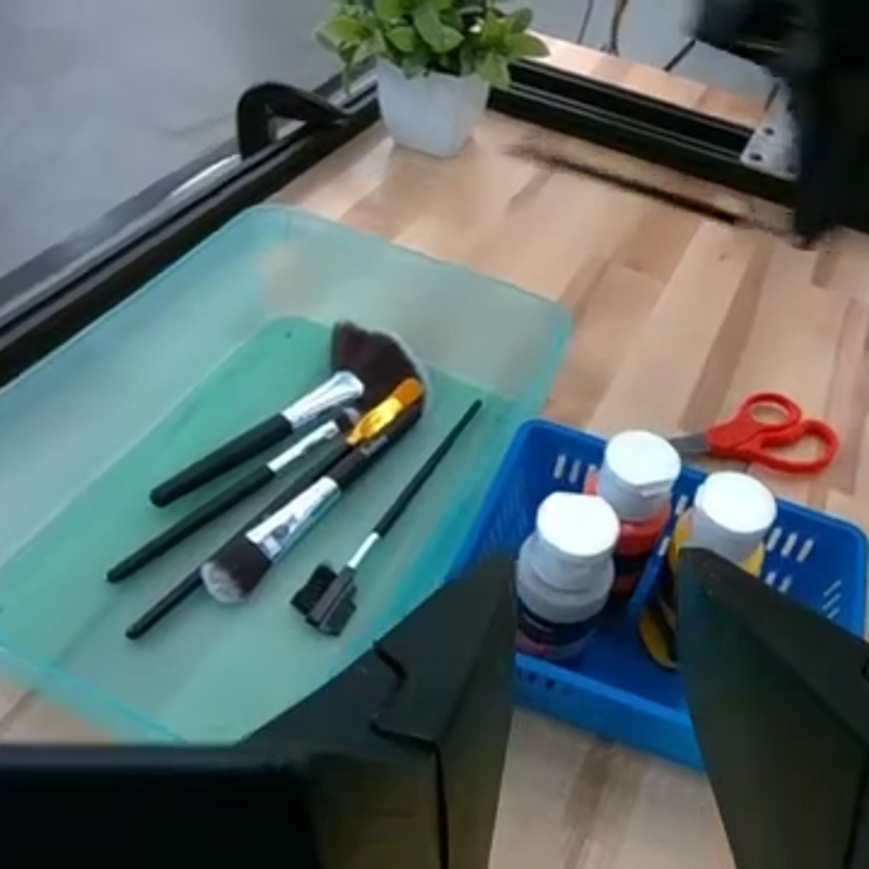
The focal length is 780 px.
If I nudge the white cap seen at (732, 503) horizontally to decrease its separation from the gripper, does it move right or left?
Left.

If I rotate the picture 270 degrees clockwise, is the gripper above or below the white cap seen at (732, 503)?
Below.

